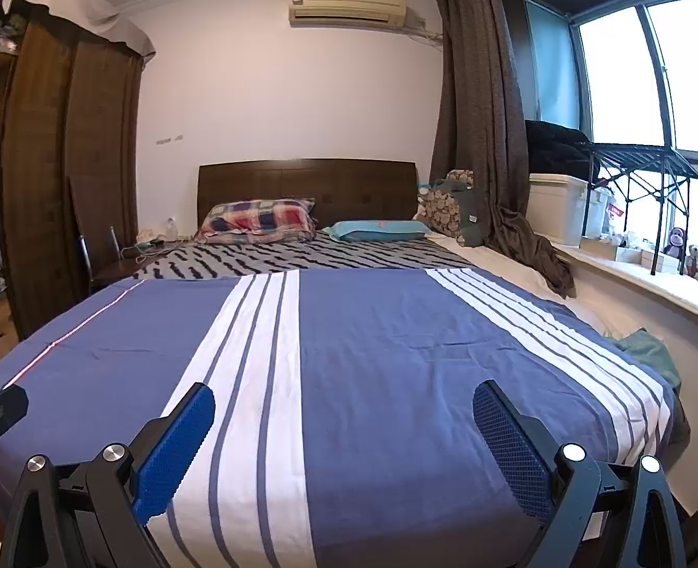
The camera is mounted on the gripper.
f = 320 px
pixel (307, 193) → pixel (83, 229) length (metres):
1.42
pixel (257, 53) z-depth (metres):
1.77
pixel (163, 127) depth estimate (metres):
1.83
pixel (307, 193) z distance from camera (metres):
2.04
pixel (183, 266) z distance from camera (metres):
1.22
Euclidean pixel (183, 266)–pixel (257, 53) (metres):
1.65
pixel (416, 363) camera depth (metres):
0.52
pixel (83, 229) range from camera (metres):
1.30
